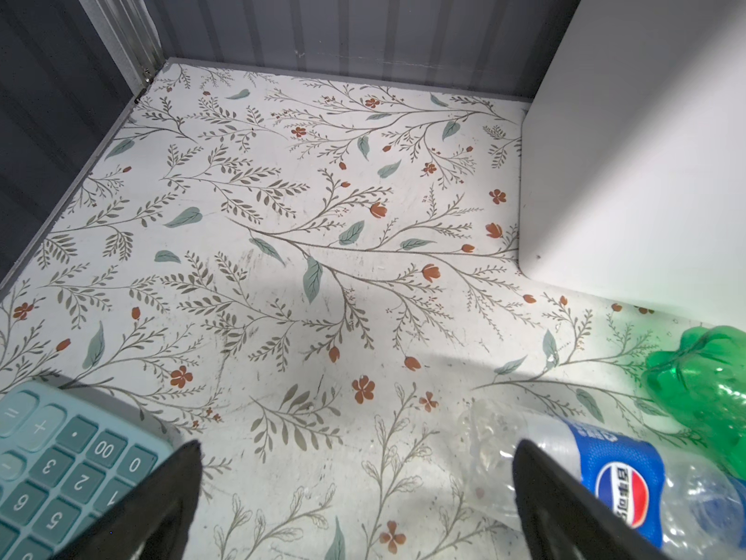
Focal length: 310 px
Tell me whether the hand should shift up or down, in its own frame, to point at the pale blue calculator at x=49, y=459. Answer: Down.
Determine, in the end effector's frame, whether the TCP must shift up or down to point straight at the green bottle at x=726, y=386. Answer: Down.
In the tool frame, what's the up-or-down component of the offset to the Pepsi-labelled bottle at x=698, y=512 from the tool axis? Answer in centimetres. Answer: Down: 7 centimeters.
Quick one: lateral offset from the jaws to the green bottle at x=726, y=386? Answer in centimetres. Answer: Right: 21 centimeters.
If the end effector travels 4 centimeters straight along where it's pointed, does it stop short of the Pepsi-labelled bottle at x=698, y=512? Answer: No.
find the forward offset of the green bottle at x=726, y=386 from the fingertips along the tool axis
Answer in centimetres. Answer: 7 centimeters.
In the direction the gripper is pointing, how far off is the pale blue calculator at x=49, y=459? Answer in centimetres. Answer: 6 centimeters.
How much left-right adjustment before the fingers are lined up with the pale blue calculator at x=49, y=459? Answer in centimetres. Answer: Left: 17 centimeters.
